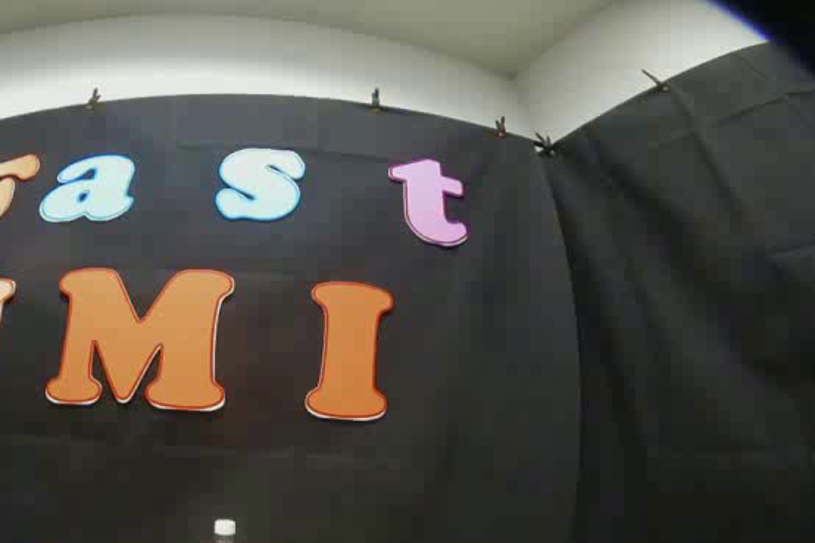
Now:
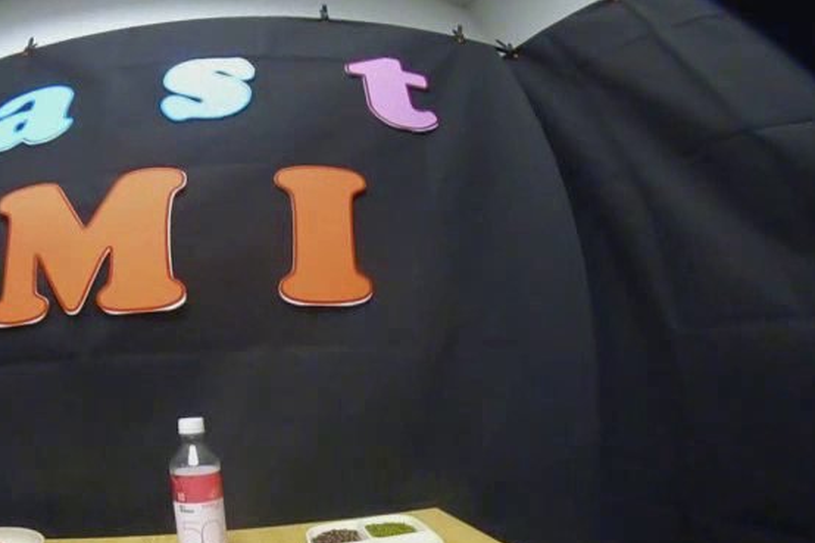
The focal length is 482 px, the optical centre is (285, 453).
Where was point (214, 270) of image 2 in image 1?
[250, 376]
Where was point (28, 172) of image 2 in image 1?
[89, 251]
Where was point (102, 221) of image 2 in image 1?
[155, 317]
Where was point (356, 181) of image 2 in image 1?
[385, 300]
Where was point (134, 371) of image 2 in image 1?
[171, 458]
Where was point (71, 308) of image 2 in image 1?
[121, 396]
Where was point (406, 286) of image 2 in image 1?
[416, 403]
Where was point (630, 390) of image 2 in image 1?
[603, 504]
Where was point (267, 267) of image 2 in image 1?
[297, 378]
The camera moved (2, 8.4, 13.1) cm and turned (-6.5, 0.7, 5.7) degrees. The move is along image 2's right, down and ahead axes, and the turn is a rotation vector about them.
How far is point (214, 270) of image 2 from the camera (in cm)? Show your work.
Match in image 1: (250, 376)
Lens distortion: too large to triangulate
Depth by eye ≈ 71.7 cm
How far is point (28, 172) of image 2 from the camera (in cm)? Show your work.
Match in image 1: (89, 251)
Lens distortion: too large to triangulate
Depth by eye ≈ 65.8 cm
